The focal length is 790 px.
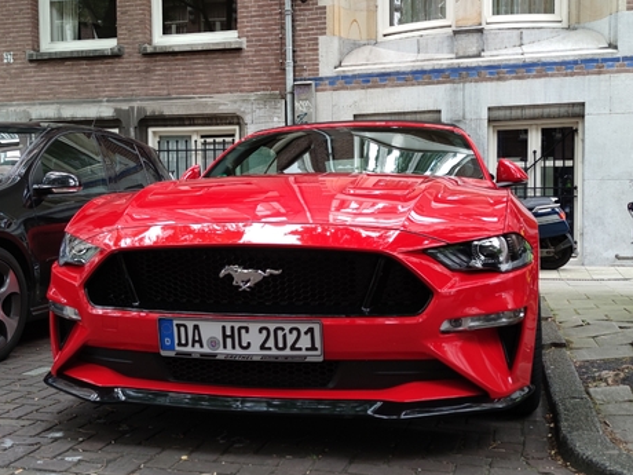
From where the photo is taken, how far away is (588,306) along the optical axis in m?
6.77

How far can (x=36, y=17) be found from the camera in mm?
13051

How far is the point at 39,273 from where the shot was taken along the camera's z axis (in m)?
5.14

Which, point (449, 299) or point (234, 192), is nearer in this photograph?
point (449, 299)

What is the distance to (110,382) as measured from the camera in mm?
3177

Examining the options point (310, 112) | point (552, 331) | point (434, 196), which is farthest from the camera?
point (310, 112)

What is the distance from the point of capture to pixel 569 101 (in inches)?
427

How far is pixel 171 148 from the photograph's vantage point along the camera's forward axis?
501 inches

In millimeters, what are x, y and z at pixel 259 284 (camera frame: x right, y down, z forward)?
(-220, 180, 3036)

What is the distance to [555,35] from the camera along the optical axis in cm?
1138

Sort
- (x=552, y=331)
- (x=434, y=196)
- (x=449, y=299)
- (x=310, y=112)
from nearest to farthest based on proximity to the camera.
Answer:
(x=449, y=299) < (x=434, y=196) < (x=552, y=331) < (x=310, y=112)

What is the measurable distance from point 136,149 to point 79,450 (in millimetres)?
3993

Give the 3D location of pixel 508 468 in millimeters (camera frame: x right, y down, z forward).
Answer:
(736, 889, 3096)

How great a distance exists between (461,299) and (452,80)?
346 inches

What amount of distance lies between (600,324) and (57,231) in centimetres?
387

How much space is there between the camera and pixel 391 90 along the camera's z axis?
37.8 feet

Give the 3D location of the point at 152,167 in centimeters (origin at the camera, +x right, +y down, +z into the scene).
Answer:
(-145, -62, 689)

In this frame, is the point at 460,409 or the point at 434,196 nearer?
the point at 460,409

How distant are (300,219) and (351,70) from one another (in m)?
9.00

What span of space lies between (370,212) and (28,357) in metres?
2.95

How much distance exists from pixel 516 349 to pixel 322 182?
1.21m

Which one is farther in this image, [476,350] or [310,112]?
[310,112]

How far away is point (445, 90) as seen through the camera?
37.0 ft
